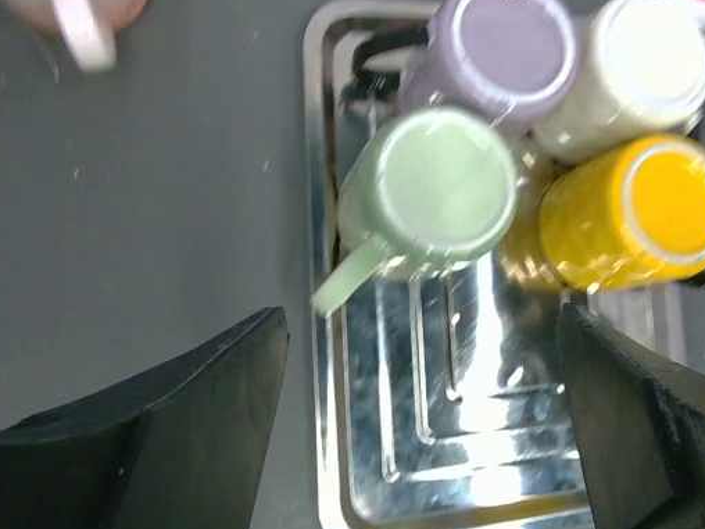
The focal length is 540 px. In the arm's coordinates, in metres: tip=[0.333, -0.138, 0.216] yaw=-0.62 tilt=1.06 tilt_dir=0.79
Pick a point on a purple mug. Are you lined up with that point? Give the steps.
Purple mug: at (500, 54)
Where the gripper would land if it went straight down: (337, 333)
Offset right in the image ~ 0.069 m
Offset up in the image ~ 0.143 m
Image right, in the arm's axes = (cos(yaw), sin(yaw)) = (cos(-0.62), sin(-0.62)) = (0.814, -0.581)
Image up, in the arm's axes = (-sin(yaw), cos(yaw)) = (0.581, 0.814)
Move = offset right * image right + offset up * image up = 0.069 * (0.814, -0.581) + 0.143 * (0.581, 0.814) = (0.139, 0.076) m
Goal = tip + move = (0.333, -0.138) + (0.139, 0.076) = (0.472, -0.062) m
Length of the move = sqrt(0.139**2 + 0.076**2) = 0.158 m
Lined up (within 0.02 m)? 0.158 >= 0.02, so no
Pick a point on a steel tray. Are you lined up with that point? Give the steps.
Steel tray: at (447, 454)
Where the gripper would land if it went straight down: (337, 333)
Offset right in the image ~ 0.071 m
Offset up in the image ~ -0.076 m
Image right, in the arm's axes = (cos(yaw), sin(yaw)) = (cos(-0.62), sin(-0.62)) = (0.814, -0.581)
Image up, in the arm's axes = (-sin(yaw), cos(yaw)) = (0.581, 0.814)
Move = offset right * image right + offset up * image up = 0.071 * (0.814, -0.581) + (-0.076) * (0.581, 0.814) = (0.014, -0.103) m
Goal = tip + move = (0.333, -0.138) + (0.014, -0.103) = (0.347, -0.241) m
Length of the move = sqrt(0.014**2 + (-0.103)**2) = 0.104 m
Lined up (within 0.02 m)? 0.104 >= 0.02, so no
